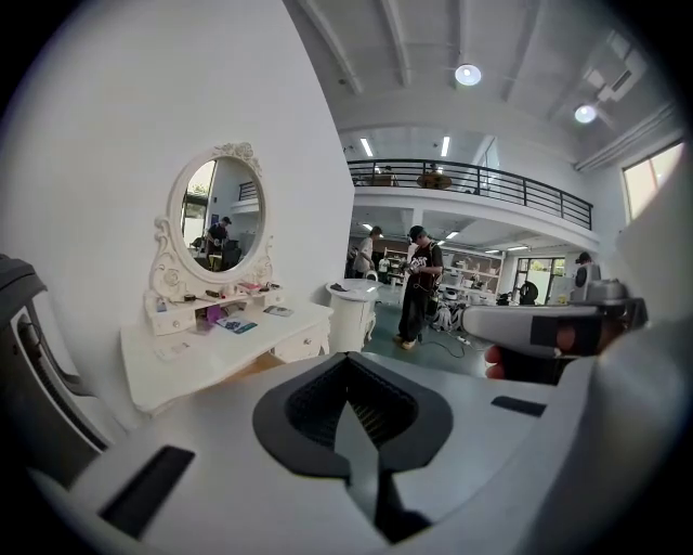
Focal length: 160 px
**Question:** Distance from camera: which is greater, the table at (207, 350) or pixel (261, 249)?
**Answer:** Pixel (261, 249)

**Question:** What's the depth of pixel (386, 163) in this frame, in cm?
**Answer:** 372.6 cm

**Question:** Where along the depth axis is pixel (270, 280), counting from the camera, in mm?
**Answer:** 974 mm

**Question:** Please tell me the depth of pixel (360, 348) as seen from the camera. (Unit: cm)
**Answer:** 164.2 cm

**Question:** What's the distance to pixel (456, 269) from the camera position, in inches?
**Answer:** 130.0 in

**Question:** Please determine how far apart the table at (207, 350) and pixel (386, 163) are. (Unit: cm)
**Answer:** 485.6 cm

